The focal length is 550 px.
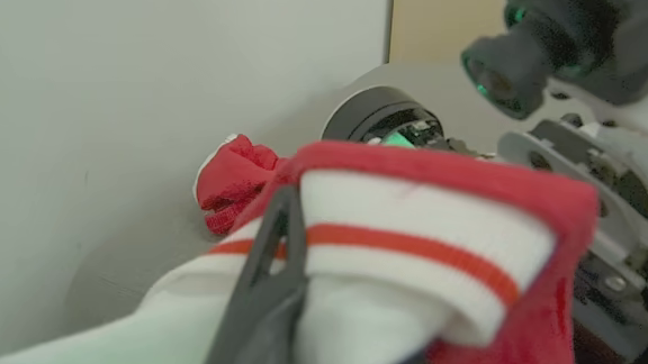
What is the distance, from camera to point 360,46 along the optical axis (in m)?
1.538

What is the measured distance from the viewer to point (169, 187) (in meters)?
0.903

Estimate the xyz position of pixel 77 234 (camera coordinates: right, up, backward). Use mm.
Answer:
(-339, -72, -738)

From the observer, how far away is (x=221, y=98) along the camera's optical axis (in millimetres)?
993

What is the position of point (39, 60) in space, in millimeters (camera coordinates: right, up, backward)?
(-343, 147, -637)

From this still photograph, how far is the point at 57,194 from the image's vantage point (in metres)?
0.698

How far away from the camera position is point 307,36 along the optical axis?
1.250m

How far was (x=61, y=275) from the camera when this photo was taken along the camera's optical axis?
28.55 inches

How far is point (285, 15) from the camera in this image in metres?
1.150

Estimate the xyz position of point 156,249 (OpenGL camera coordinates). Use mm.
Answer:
(-201, -82, -653)

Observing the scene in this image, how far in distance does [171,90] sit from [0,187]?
320mm

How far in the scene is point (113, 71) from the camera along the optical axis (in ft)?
2.453

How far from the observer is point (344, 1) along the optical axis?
1.387m
